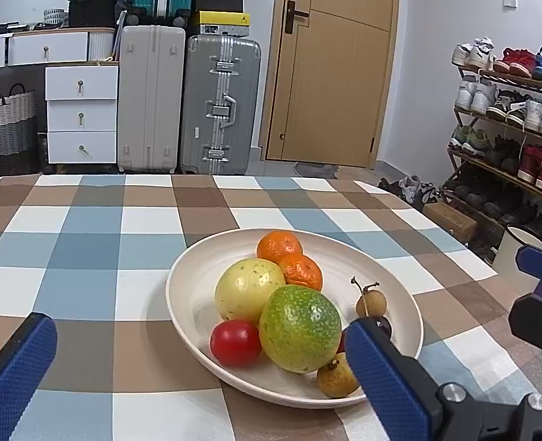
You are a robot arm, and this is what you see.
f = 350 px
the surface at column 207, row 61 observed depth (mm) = 1426
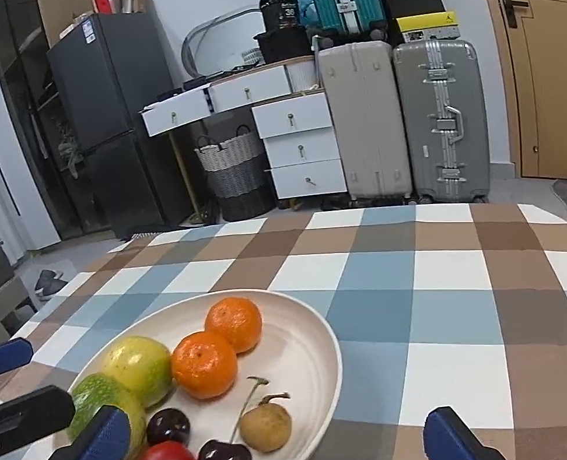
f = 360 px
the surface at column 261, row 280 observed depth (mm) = 342
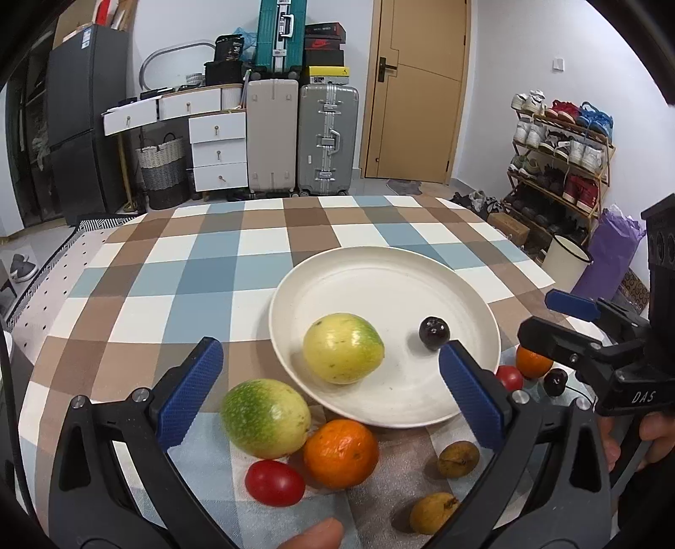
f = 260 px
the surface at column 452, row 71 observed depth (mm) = 1618
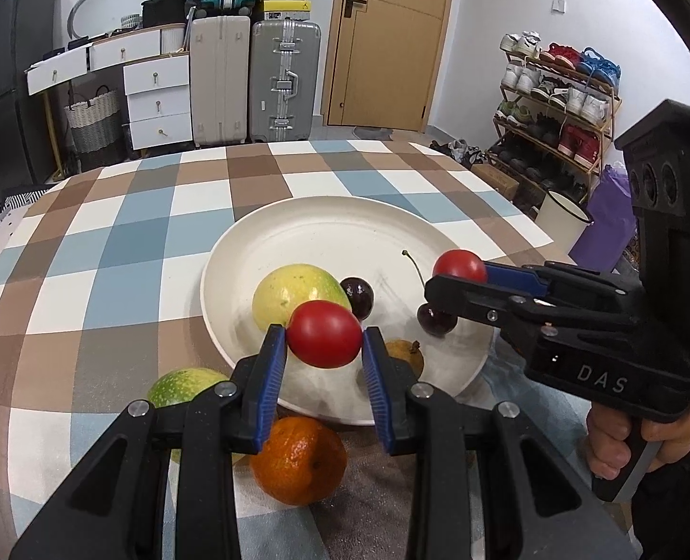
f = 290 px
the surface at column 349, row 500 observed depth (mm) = 116
